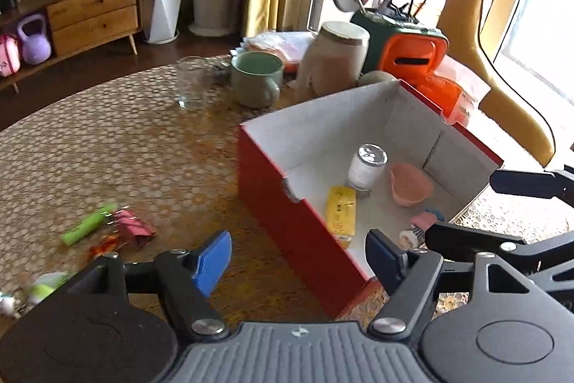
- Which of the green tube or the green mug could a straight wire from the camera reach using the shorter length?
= the green tube
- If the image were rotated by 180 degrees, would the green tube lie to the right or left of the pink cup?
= right
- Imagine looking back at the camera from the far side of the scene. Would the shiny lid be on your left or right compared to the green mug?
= left
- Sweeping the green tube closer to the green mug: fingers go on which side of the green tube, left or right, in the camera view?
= left
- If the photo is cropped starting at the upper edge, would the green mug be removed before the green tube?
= yes
